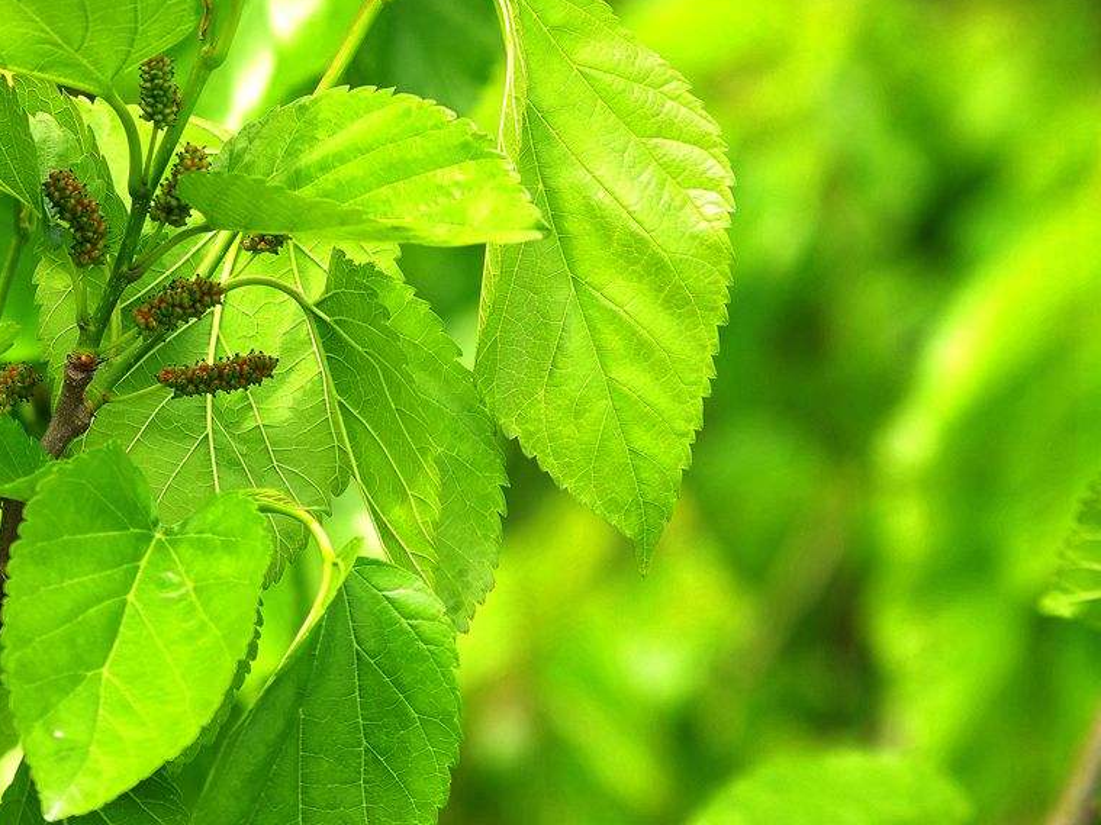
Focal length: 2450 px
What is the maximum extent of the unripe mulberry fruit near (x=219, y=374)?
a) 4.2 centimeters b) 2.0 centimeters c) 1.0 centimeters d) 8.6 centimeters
b
